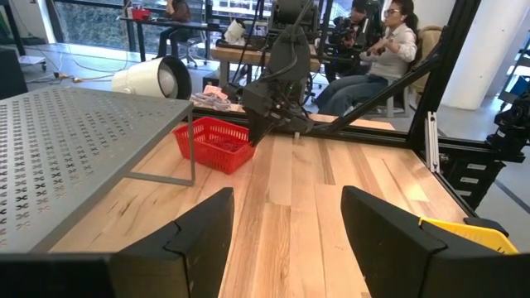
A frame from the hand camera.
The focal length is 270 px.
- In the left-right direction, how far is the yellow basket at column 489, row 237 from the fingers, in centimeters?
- 28.8 centimeters right.
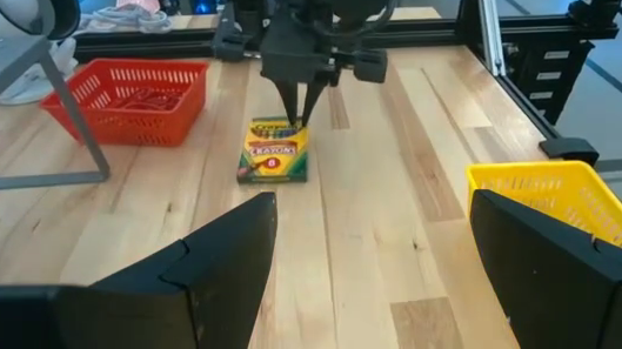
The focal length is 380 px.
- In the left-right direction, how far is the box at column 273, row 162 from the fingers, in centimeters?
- 8.7 centimeters left.
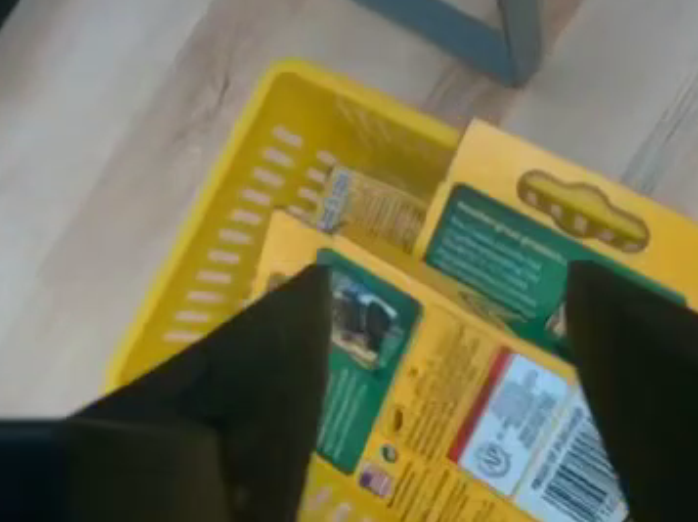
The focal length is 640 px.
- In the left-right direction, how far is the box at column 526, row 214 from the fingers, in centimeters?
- 2.1 centimeters right.
